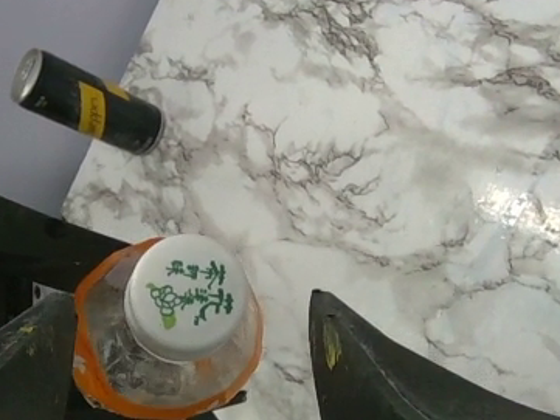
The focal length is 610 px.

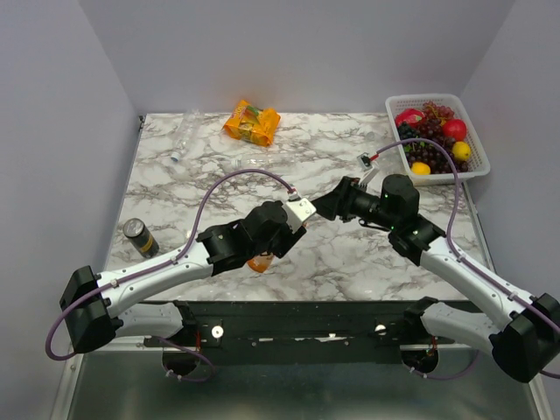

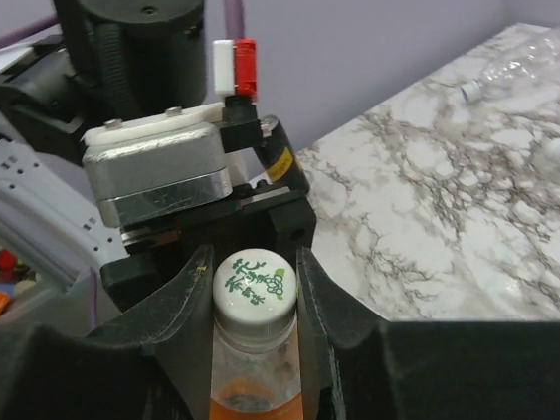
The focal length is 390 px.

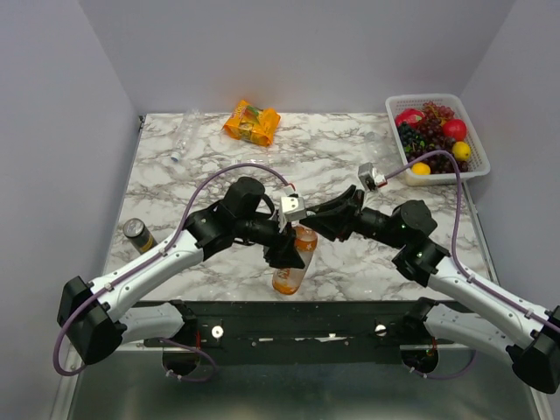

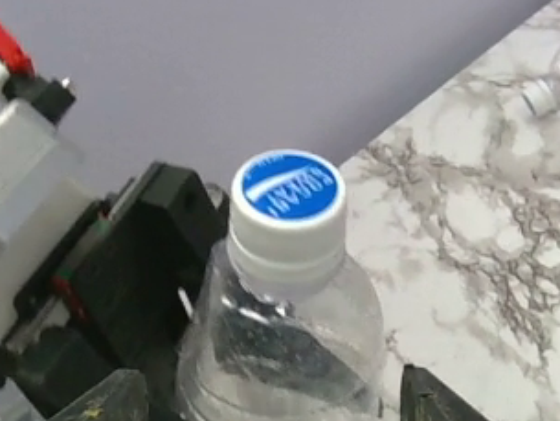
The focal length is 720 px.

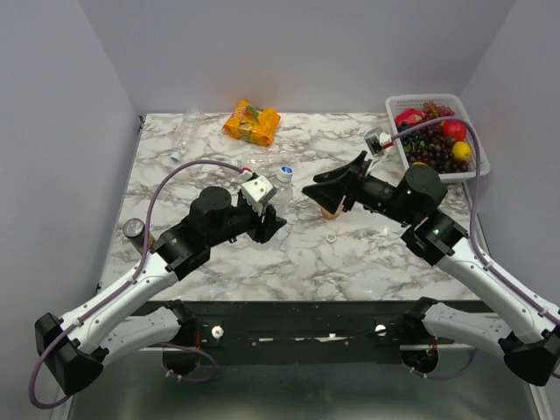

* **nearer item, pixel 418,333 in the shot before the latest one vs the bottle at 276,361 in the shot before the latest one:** the bottle at 276,361 in the shot before the latest one
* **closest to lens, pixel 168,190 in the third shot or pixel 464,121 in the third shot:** pixel 168,190 in the third shot
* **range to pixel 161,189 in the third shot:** 0.119 m
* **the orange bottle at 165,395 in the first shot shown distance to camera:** 0.179 m
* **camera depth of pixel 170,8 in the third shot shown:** 0.167 m
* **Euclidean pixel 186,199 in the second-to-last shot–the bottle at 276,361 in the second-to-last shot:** 0.075 m
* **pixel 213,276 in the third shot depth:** 0.129 m
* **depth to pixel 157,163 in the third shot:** 0.116 m
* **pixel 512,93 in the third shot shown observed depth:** 0.623 m
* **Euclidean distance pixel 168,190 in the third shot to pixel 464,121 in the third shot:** 0.622 m
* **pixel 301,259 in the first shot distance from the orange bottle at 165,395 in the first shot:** 0.275 m
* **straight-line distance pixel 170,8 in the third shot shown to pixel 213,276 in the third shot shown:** 0.119 m
